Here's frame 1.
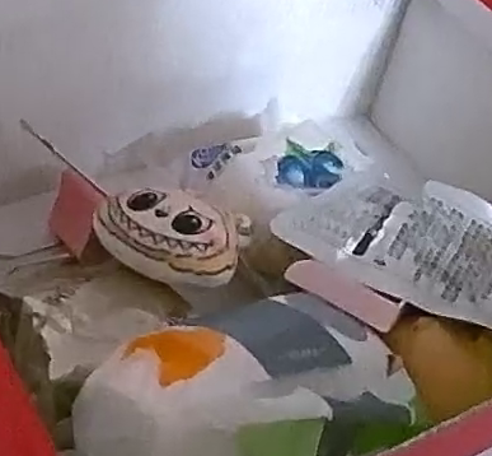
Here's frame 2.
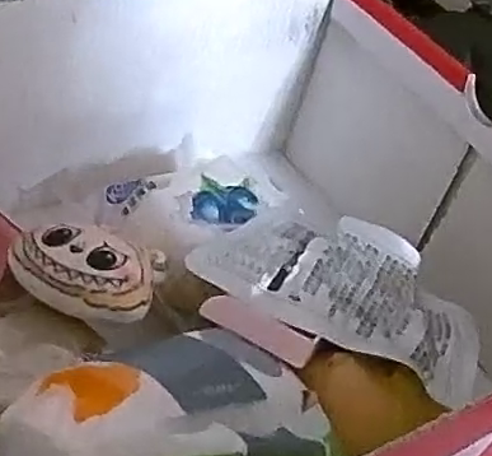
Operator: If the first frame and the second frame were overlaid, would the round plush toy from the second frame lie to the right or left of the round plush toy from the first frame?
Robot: Left.
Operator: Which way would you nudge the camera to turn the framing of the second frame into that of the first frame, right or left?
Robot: Left.
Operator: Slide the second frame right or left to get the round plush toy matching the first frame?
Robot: Right.
